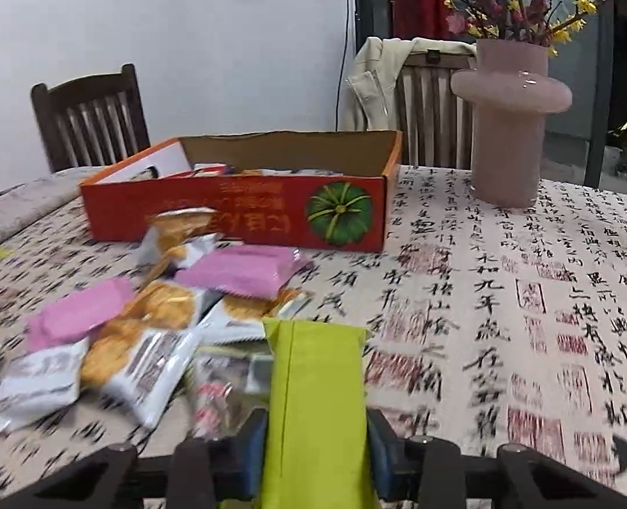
Depth estimate for the spot at (164, 153), please. (Unit: feet) A rough figure will do.
=> 2 ft.
Of the plain green snack bar @ (316, 410) and the spot at (554, 164), is the latter farther from the camera? True or false?
=> True.
The spot at (619, 82) farther than the spot at (181, 22) by? (Unit: feet) A rough figure will do.
=> 4 ft.
Distance of the spot at (344, 15) from the lens? (Unit: feet) A rough figure will do.
=> 5 ft.
Along the viewing direction, how far away is the spot at (417, 123)? (Unit: feet) A rough figure will do.
=> 4 ft.
How far are the spot at (554, 164) and the plain green snack bar @ (316, 410) from each other? (Unit: feet) A rough figure will do.
=> 7 ft.
The spot at (439, 226): more than 2 ft from the lens or not? True or false?
=> False.
